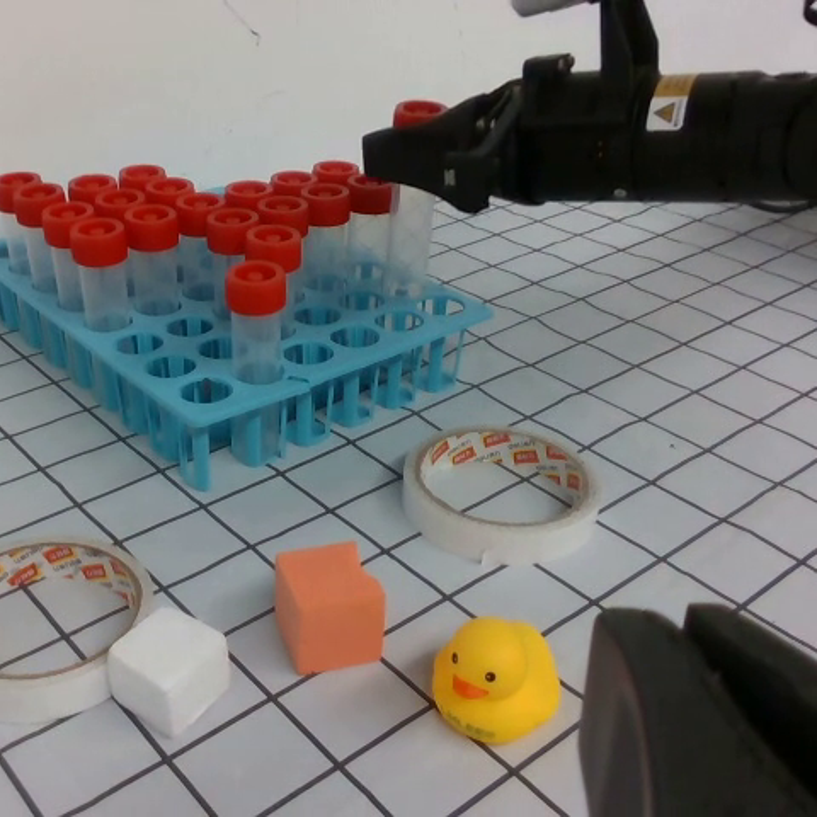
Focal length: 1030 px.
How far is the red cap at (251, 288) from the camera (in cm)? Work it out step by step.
True size ≈ 2.9 cm
Edges: (225, 288), (286, 288)
Apparent size = 286 − 225 = 61 px
Depth = focal length × true size ÷ apparent size = 1030 × 2.9 ÷ 61 = 49.0 cm
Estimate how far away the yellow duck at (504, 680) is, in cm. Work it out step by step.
True size ≈ 4.7 cm
Edges: (433, 680), (559, 680)
Apparent size = 559 − 433 = 126 px
Depth = focal length × true size ÷ apparent size = 1030 × 4.7 ÷ 126 = 38.4 cm
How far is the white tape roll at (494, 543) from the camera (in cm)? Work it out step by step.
True size ≈ 9.3 cm
Edges: (404, 496), (599, 496)
Apparent size = 599 − 404 = 195 px
Depth = focal length × true size ÷ apparent size = 1030 × 9.3 ÷ 195 = 49.1 cm
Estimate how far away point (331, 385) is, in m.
0.556
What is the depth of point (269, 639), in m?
0.436
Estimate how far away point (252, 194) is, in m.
0.599
